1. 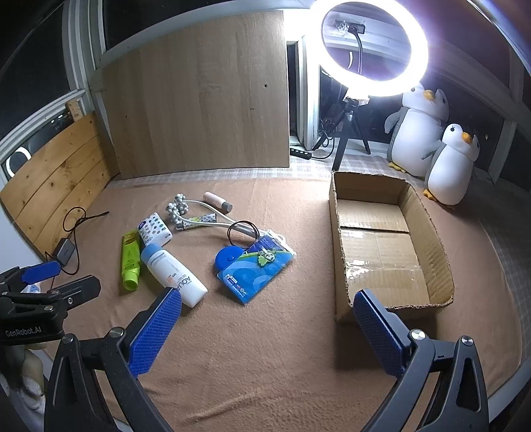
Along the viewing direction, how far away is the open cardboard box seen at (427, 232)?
26.6 cm
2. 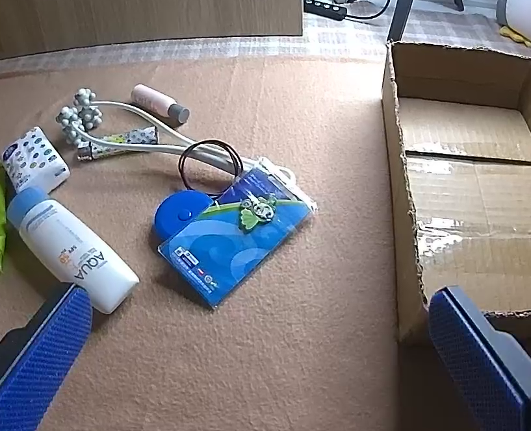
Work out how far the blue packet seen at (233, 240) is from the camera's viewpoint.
29.1 cm
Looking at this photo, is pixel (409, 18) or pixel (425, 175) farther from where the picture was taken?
Pixel (409, 18)
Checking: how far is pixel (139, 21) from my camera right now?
47.0 cm
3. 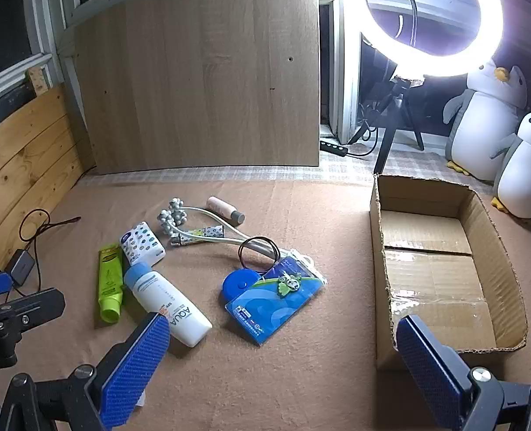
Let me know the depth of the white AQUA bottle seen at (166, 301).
28.9 cm
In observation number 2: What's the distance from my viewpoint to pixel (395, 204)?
29.4 cm
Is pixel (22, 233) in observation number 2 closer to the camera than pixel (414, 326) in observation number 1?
No
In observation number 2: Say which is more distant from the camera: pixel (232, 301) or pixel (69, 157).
Pixel (69, 157)
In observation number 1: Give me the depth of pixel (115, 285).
29.7 cm
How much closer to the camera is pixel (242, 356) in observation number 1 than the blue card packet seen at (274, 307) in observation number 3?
6.7 cm
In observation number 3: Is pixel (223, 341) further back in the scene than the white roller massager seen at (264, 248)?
No
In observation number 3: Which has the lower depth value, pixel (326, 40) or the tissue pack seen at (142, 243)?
The tissue pack seen at (142, 243)
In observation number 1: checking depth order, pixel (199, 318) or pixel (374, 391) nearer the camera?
Pixel (374, 391)
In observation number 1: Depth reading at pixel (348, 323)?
23.7 cm
